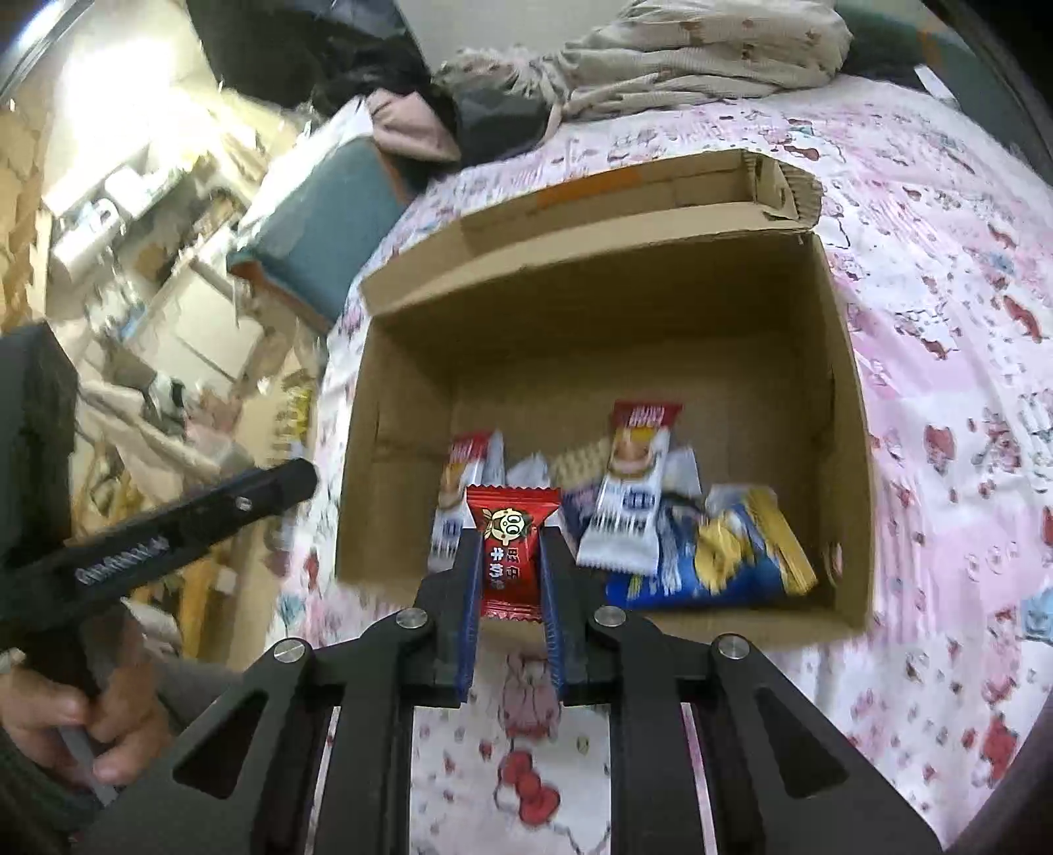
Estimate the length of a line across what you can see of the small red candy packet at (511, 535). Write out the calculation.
Actual span ~ 4.0 cm
Opposite edges: (509, 618), (513, 488)
Span in pixels = sqrt((513 - 509)**2 + (618 - 488)**2) = 130 px
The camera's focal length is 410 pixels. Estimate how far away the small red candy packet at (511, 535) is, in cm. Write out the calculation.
Depth = focal length * actual span / span in pixels = 410 * 4.0 / 130 = 12.6 cm
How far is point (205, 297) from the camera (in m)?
1.943
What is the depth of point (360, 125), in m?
0.654
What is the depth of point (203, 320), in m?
1.933
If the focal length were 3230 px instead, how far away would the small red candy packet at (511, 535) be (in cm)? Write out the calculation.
Depth = focal length * actual span / span in pixels = 3230 * 4.0 / 130 = 99.4 cm
